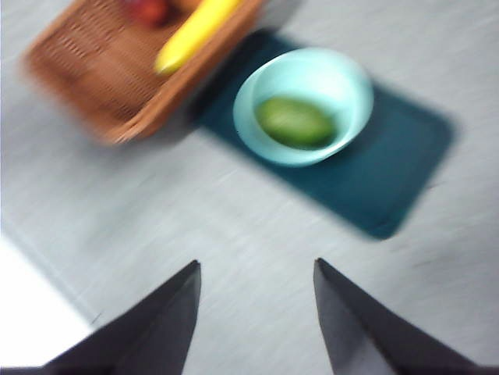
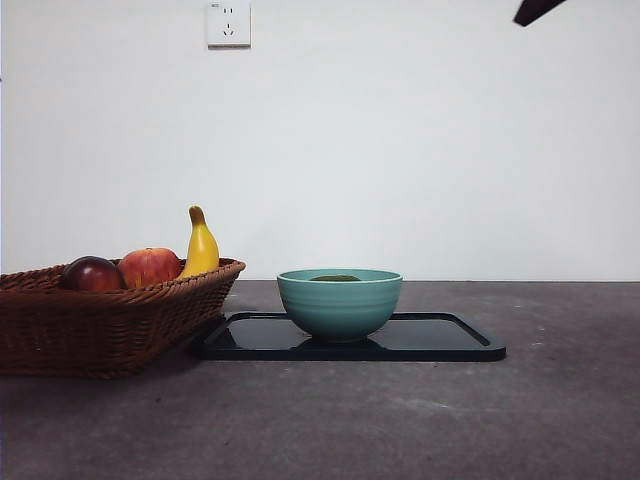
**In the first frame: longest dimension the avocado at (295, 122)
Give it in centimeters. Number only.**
8.5

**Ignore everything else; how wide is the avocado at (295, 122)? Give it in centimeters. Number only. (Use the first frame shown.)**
4.7

